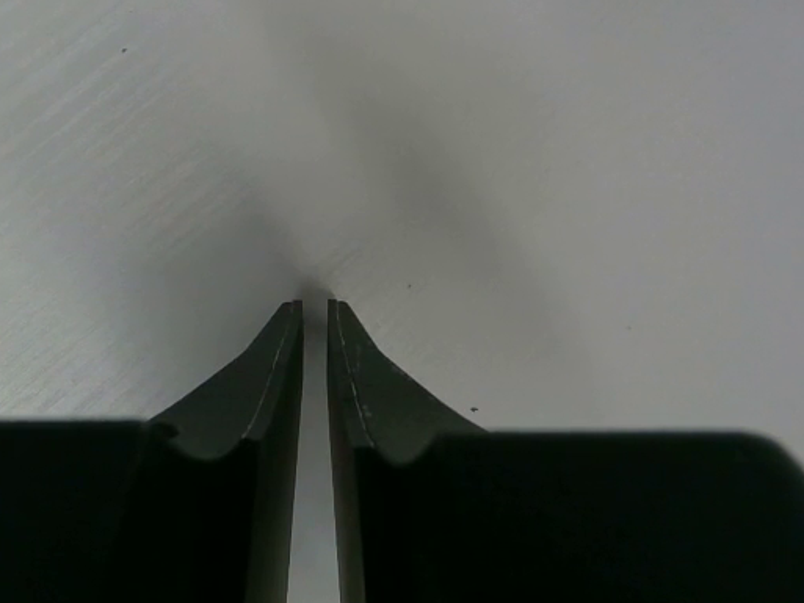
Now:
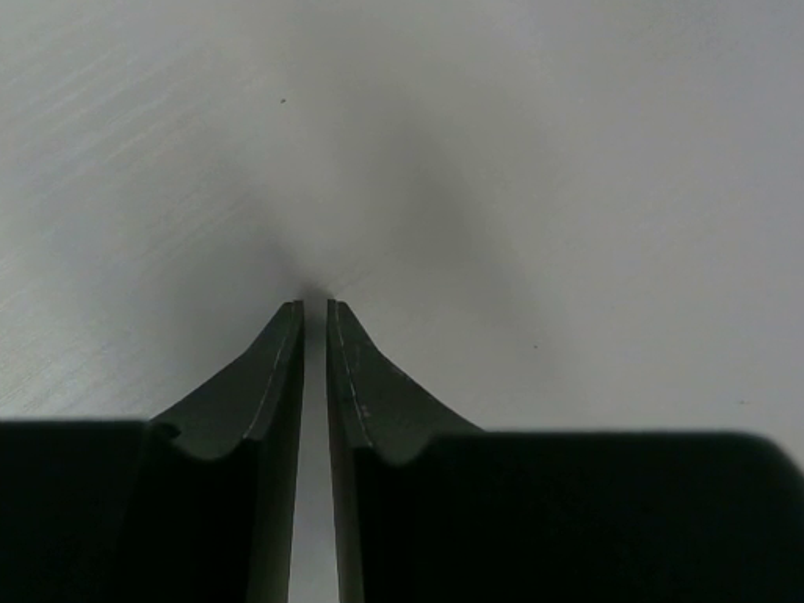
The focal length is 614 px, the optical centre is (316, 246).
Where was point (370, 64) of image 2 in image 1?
[216, 6]
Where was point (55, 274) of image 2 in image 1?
out of view
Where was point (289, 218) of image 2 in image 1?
[139, 173]
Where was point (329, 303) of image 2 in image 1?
on the gripper
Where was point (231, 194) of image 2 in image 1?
[75, 153]
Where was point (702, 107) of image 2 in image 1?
[576, 27]
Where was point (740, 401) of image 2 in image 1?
[627, 327]
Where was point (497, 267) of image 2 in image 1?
[364, 207]
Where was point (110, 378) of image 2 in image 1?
out of view
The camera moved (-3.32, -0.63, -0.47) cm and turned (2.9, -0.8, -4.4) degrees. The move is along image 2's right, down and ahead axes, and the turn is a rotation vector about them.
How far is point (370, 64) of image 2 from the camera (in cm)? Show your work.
Same point in image 1: (216, 6)
Lens distortion: small
Corrected for the turn = (216, 6) rotated by (-2.9, 0.8, 4.4) degrees = (244, 35)
Shift in x = 244 - 370 = -126 px
Pixels from centre = 244 - 316 = -72 px
Depth = (focal length * move right - pixels from centre * move ahead) / shift = (614 * (-3.32) - (-72) * (-0.47)) / (-126) = (-2038.48 - 33.84) / (-126) = -2072.32 / (-126) = 16.4 cm
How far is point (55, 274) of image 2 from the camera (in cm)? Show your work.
Same point in image 1: out of view, so can't triangulate
Estimated depth: about 14.6 cm
